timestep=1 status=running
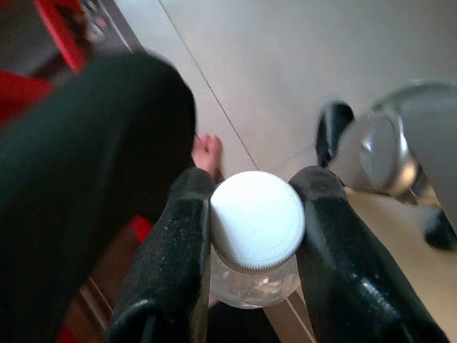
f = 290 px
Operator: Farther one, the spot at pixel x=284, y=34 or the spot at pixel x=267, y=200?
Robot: spot at pixel x=284, y=34
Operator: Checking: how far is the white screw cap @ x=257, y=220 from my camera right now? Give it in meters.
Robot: 0.079
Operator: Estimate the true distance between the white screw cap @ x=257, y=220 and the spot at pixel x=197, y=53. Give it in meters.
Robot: 0.636
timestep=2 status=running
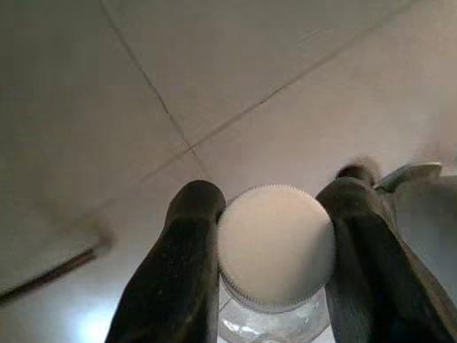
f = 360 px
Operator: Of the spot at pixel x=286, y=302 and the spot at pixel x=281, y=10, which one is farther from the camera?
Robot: spot at pixel x=281, y=10
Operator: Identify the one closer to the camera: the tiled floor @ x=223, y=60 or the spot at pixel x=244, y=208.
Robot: spot at pixel x=244, y=208
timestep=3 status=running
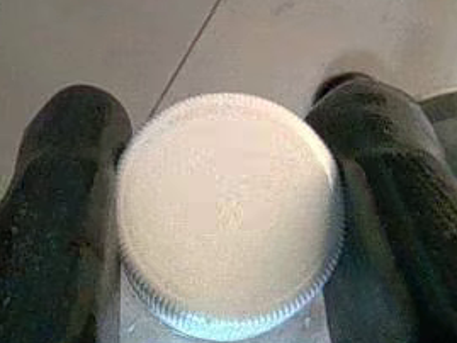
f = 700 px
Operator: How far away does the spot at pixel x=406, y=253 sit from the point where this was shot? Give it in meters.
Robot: 0.069
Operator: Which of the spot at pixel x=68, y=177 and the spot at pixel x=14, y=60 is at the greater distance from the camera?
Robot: spot at pixel x=14, y=60
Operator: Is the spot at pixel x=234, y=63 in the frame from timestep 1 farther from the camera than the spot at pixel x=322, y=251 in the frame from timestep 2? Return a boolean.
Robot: true
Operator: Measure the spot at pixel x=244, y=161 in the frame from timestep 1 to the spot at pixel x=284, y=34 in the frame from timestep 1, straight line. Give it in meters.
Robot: 0.284
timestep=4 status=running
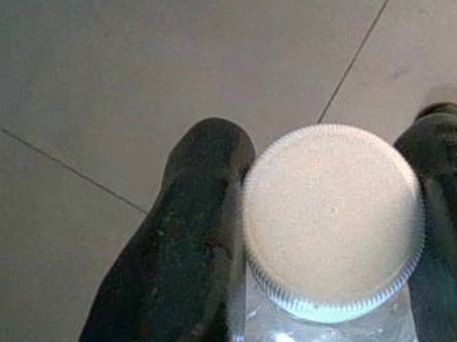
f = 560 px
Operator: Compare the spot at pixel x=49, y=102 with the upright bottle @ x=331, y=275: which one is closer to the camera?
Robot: upright bottle @ x=331, y=275
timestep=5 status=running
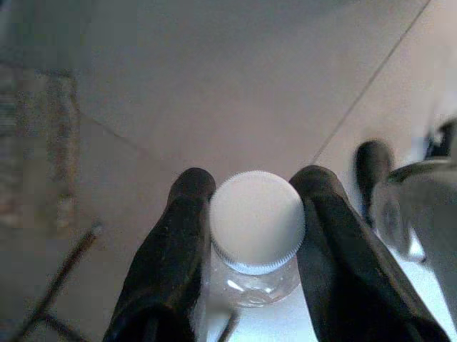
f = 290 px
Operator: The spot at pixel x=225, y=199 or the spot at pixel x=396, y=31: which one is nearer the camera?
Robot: spot at pixel x=225, y=199
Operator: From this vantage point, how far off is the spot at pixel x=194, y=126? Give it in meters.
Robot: 0.630
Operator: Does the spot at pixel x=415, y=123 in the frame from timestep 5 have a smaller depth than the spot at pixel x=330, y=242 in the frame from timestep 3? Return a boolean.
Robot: false
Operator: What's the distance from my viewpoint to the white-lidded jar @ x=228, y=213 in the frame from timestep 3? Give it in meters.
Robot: 0.083
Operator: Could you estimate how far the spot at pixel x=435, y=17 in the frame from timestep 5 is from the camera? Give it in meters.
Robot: 0.522
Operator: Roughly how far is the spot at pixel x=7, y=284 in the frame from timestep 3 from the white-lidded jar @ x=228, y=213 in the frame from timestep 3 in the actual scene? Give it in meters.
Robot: 0.030
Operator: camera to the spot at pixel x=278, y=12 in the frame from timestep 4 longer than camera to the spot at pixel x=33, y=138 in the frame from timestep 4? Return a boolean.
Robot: false
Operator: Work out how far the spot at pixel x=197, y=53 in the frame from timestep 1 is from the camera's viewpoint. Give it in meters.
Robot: 0.647
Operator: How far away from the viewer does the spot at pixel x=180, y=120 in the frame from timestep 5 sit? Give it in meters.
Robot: 0.633
